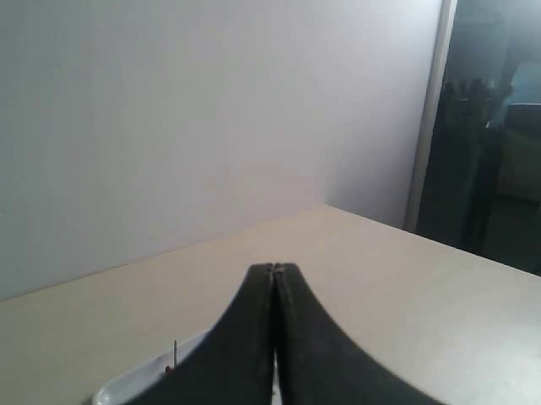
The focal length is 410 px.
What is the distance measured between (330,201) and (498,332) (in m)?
0.62

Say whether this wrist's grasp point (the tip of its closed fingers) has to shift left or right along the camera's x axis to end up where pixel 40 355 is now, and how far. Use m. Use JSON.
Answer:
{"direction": "left", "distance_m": 0.289}

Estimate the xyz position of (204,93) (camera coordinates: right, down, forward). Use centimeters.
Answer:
(-12.4, -17.4, 79.8)

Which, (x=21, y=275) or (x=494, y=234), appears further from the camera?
(x=494, y=234)

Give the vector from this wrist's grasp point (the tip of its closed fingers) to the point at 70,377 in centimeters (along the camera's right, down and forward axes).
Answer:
(-23.4, 19.6, 37.4)

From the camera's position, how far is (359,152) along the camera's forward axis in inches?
49.25

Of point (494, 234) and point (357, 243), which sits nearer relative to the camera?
point (357, 243)

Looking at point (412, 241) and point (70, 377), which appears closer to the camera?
point (70, 377)

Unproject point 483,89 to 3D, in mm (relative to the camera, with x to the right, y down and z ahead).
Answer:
(782, -346, 1534)

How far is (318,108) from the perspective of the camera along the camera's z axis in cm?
105.3

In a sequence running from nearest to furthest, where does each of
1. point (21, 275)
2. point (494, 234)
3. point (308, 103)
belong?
point (21, 275), point (308, 103), point (494, 234)

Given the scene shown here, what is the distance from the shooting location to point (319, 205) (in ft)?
3.82

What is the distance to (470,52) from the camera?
1435 mm

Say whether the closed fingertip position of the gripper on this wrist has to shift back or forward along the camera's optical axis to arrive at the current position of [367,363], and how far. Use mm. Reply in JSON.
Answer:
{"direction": "back", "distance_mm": 48}

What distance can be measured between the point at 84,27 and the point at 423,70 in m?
1.12

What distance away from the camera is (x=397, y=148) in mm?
1417

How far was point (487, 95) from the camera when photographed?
5.105 feet

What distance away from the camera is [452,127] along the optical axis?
153.5 centimetres

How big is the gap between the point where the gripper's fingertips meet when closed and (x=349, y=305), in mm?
596

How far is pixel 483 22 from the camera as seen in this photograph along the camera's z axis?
4.619ft

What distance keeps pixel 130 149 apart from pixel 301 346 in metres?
0.70

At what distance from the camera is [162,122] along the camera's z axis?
75.2cm

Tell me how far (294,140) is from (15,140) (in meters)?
0.60

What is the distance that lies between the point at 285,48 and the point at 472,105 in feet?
3.12

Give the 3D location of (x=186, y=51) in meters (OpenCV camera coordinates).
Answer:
(-0.148, -0.238, 0.748)

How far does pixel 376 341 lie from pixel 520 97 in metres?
1.36

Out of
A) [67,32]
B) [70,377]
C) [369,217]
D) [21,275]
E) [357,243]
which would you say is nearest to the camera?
[70,377]
